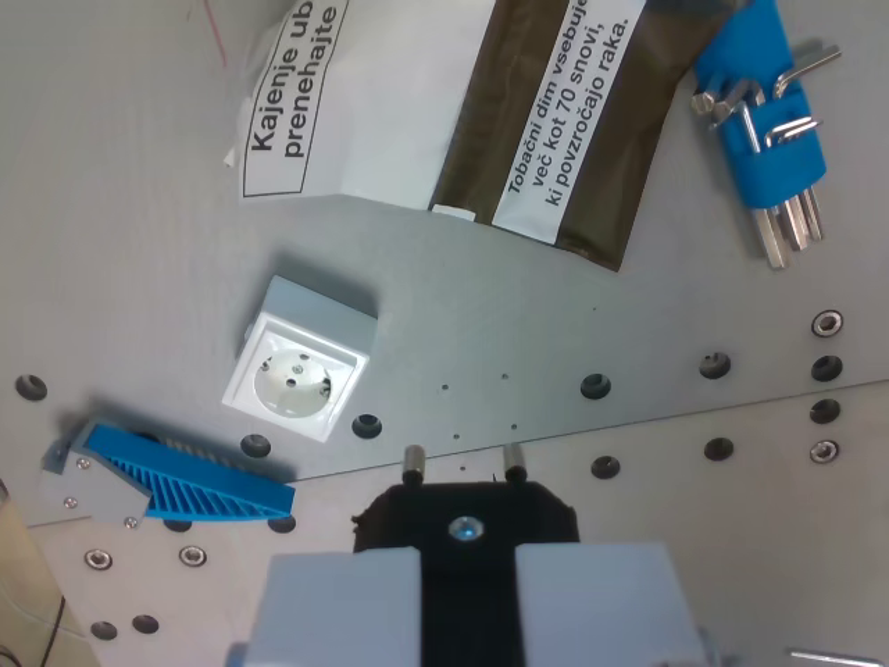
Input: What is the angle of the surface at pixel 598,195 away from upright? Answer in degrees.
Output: 78
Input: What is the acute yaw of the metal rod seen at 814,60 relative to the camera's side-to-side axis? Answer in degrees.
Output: 32
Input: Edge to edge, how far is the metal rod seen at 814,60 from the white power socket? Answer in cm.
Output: 23
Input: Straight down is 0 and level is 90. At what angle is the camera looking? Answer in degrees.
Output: 27
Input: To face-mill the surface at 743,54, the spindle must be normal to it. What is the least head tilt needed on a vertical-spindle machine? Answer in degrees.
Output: 5
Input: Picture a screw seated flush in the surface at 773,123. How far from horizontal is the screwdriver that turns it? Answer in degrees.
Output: 71
